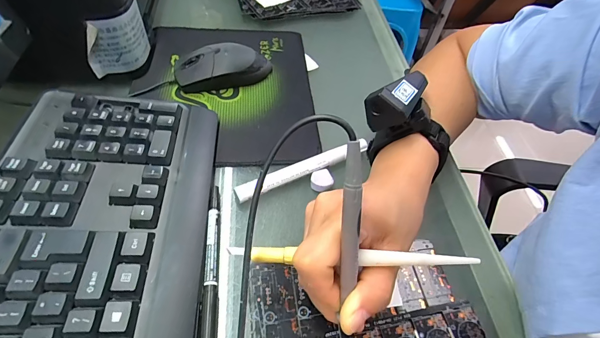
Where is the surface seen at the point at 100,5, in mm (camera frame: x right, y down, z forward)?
(-189, -154, 301)

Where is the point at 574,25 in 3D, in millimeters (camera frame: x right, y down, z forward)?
(207, -109, 240)

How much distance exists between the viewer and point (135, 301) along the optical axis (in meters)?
0.205

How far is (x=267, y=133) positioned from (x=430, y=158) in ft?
0.532

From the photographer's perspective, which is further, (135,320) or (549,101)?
(549,101)

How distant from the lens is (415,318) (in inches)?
8.83

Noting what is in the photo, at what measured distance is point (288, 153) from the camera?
0.321 meters

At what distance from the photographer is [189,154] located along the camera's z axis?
29.0 centimetres

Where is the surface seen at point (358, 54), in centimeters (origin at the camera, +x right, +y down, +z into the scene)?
(8.7, -17.0, 47.1)

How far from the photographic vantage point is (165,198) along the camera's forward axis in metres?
0.255

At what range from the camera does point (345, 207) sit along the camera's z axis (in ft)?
0.547

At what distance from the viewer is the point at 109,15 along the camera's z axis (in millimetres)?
310

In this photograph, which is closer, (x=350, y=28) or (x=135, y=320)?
(x=135, y=320)

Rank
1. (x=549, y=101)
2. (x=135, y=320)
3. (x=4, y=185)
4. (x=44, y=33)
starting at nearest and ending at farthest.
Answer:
(x=135, y=320) < (x=4, y=185) < (x=549, y=101) < (x=44, y=33)

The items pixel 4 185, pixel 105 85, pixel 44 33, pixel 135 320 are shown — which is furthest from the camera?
pixel 105 85

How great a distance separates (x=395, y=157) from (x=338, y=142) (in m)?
0.131

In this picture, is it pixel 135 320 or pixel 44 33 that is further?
pixel 44 33

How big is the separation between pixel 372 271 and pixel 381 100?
13.1 cm

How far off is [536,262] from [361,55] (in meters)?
0.348

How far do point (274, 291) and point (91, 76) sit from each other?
305mm

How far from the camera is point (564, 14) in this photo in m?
0.250

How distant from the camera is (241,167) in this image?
31.2cm

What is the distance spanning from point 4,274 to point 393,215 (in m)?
0.245
